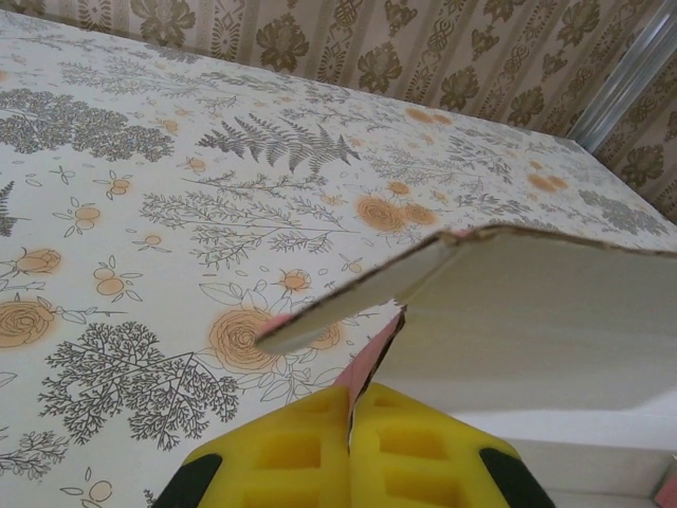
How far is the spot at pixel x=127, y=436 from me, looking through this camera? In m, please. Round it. 0.17
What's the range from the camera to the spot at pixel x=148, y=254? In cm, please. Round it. 24
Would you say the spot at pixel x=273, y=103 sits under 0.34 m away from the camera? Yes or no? no
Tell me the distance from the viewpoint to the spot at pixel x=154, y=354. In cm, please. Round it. 20
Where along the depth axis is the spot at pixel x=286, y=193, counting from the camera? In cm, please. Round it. 33
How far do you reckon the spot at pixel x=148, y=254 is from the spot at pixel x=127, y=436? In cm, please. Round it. 11
